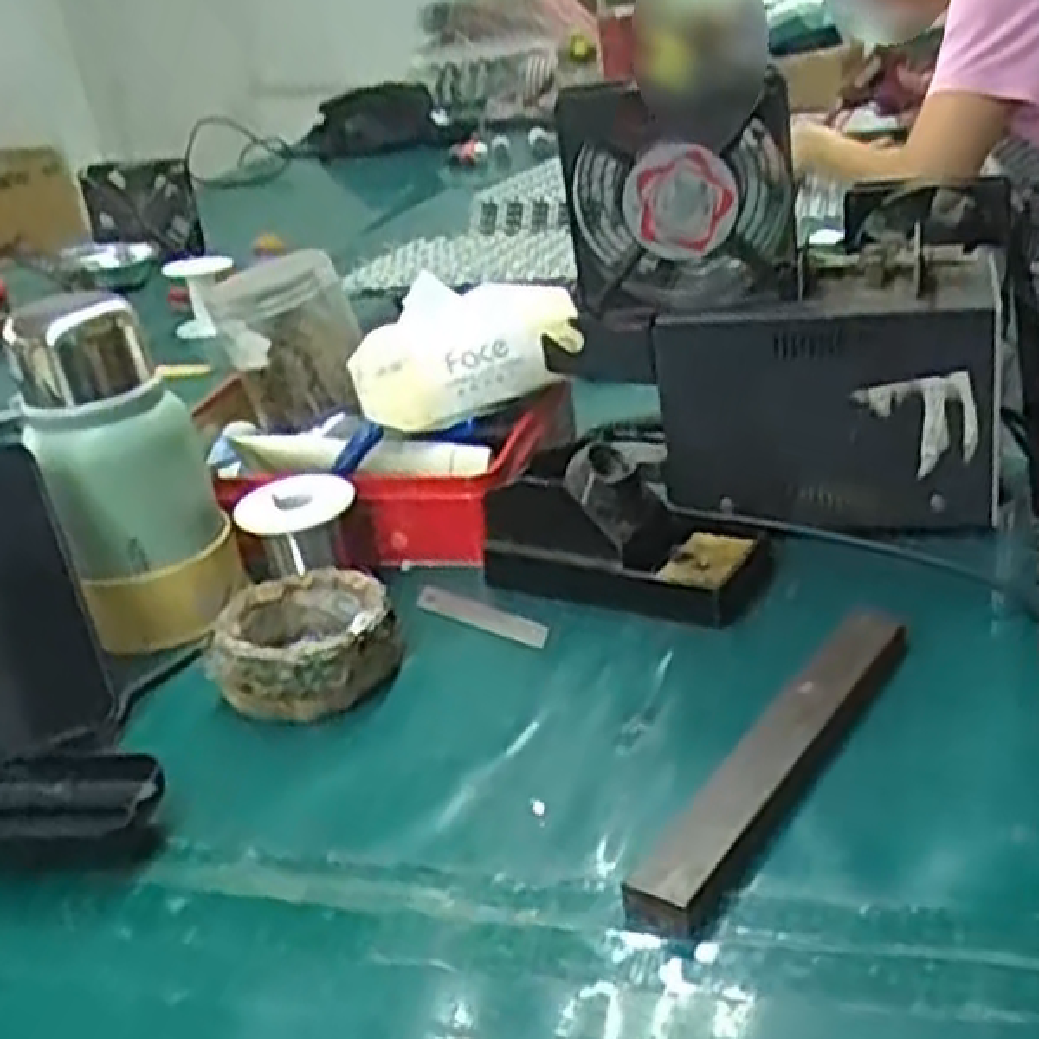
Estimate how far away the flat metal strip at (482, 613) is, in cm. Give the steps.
Edges: (419, 593), (547, 640)
Actual size ≈ 7.5 cm
Size in pixels = √((547 − 419)² + (640 − 593)²) = 136 px
Focal length ≈ 1240 px
Depth = focal length × actual size ÷ size in pixels = 1240 × 7.5 ÷ 136 = 68.4 cm
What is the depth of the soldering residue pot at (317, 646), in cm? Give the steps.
Edges: (207, 647), (405, 647)
Actual size ≈ 10.1 cm
Size in pixels = 405 − 207 = 198 px
Depth = focal length × actual size ÷ size in pixels = 1240 × 10.1 ÷ 198 = 63.3 cm
